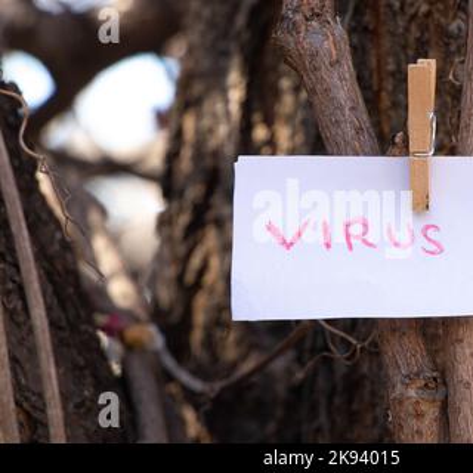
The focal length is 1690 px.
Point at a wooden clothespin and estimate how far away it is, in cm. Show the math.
Location: (422, 129)
Edge pixels: (420, 212), (423, 59)
Size in pixels = sqrt((423 - 420)**2 + (212 - 59)**2) = 153 px
Actual size ~ 7.1 cm
Distance from the camera = focal length * actual size / size in pixels = 1690 * 7.1 / 153 = 78.4 cm
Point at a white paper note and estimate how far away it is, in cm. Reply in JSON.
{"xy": [382, 237], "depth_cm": 81.3}
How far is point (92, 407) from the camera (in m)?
0.946
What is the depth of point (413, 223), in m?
0.813
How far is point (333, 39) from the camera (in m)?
0.831
